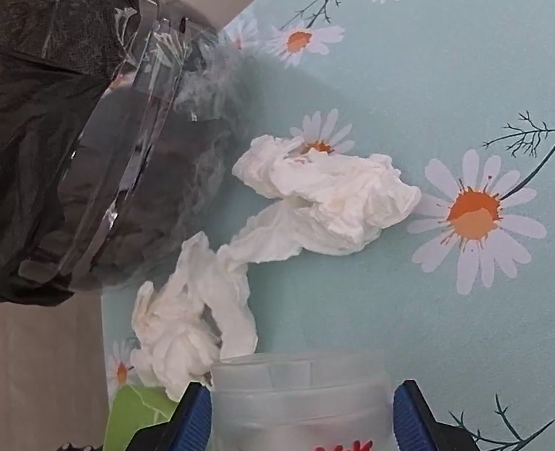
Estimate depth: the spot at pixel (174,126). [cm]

Around 22.3 cm.

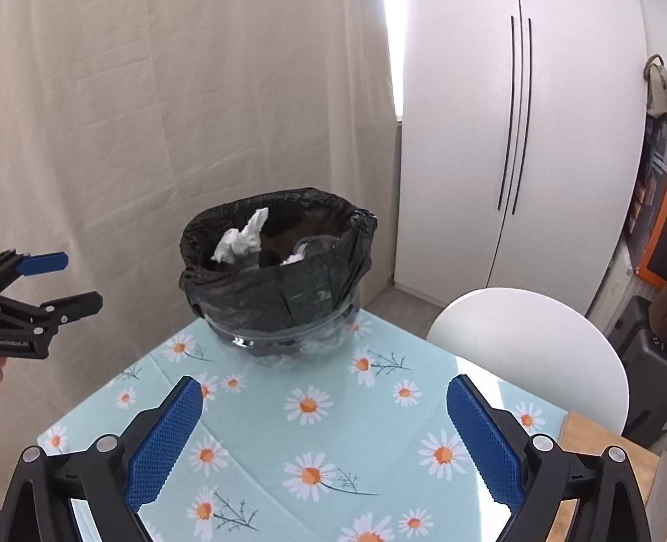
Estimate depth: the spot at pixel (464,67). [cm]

Around 90.0 cm.

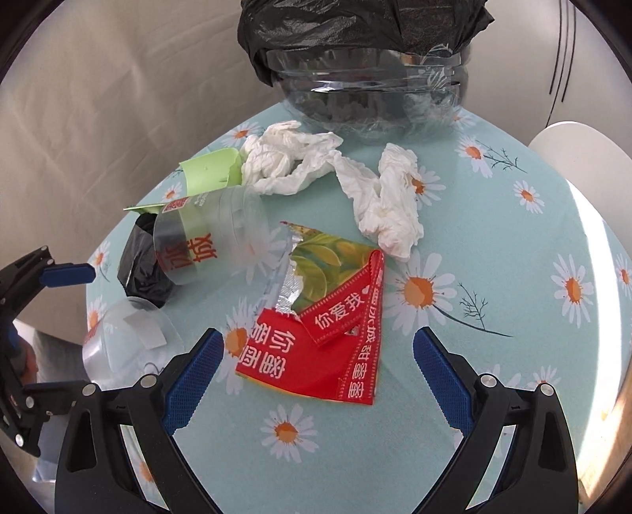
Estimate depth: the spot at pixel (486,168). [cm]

Around 18.8 cm.

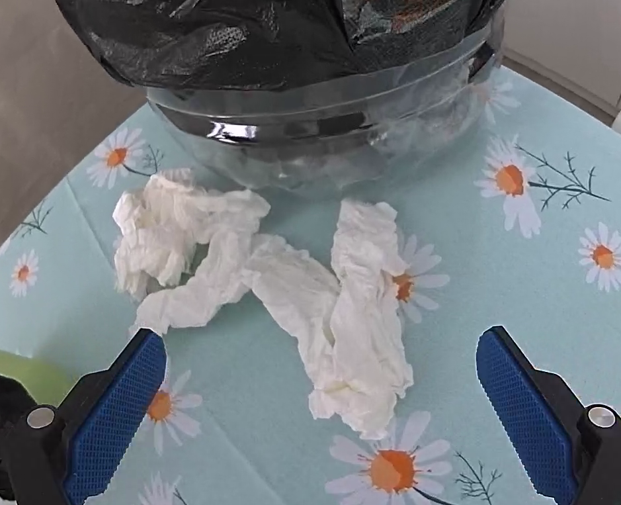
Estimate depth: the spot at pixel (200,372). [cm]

Around 21.5 cm.

